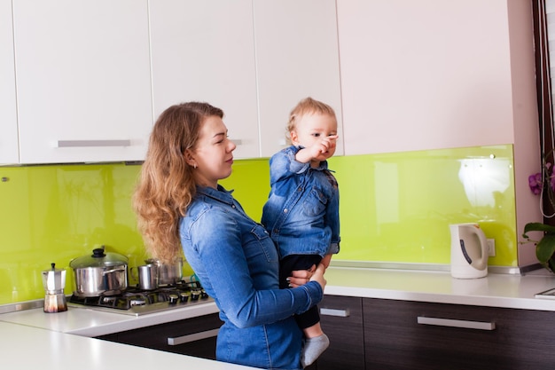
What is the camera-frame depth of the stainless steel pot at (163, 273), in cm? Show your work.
Edge pixels: (145, 262), (183, 262)
Real size parallel to the image plane ≈ 16.1 cm
Size in pixels = 183 - 145 = 38 px
Focal length ≈ 730 px
Depth = focal length × real size / size in pixels = 730 × 16.1 / 38 = 309.3 cm
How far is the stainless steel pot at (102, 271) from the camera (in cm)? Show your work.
Edge pixels: (69, 266), (127, 266)
Real size parallel to the image plane ≈ 22.8 cm
Size in pixels = 127 - 69 = 58 px
Depth = focal length × real size / size in pixels = 730 × 22.8 / 58 = 287.0 cm
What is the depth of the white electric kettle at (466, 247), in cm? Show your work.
Edge pixels: (469, 223), (469, 278)
Real size parallel to the image plane ≈ 22.3 cm
Size in pixels = 278 - 223 = 55 px
Depth = focal length × real size / size in pixels = 730 × 22.3 / 55 = 296.0 cm
